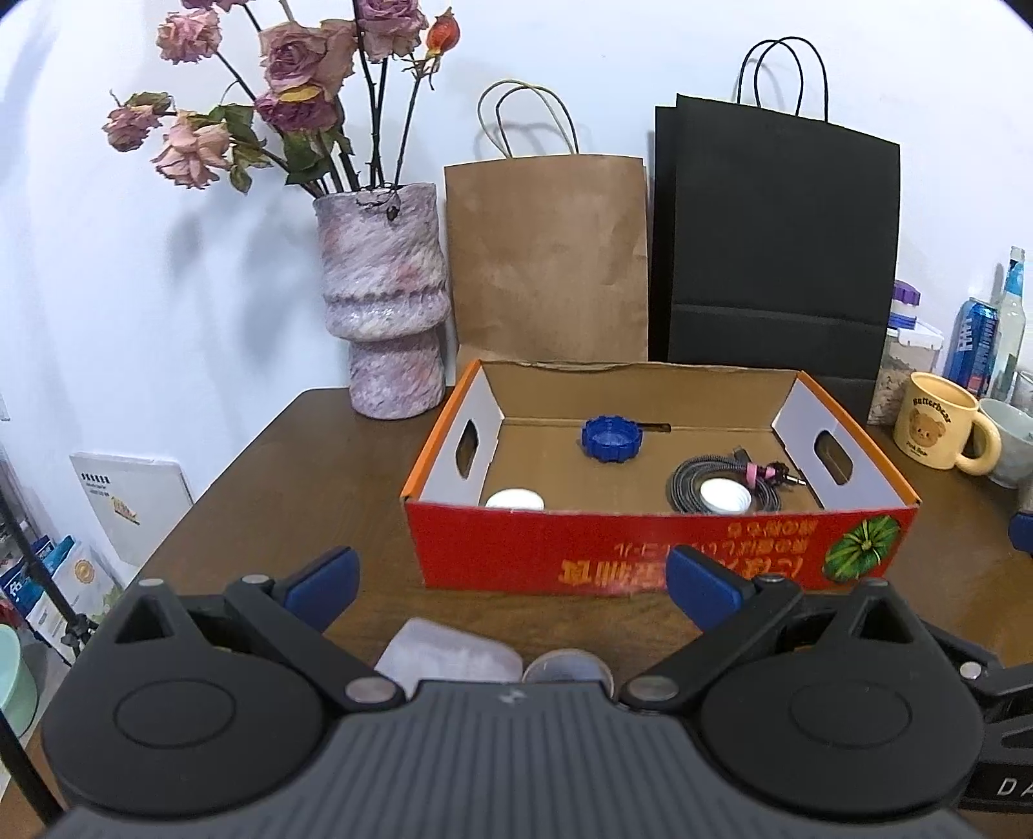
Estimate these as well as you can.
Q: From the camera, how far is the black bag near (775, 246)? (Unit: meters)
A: 0.380 meters
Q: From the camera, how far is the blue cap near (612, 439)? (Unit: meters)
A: 0.415 meters
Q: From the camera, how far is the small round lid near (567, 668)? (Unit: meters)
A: 0.215 meters
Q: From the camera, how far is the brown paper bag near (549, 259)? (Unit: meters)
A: 0.456 meters
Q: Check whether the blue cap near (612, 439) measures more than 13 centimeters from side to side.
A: nope
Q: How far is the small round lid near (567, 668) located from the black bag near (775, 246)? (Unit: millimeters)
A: 399 millimeters
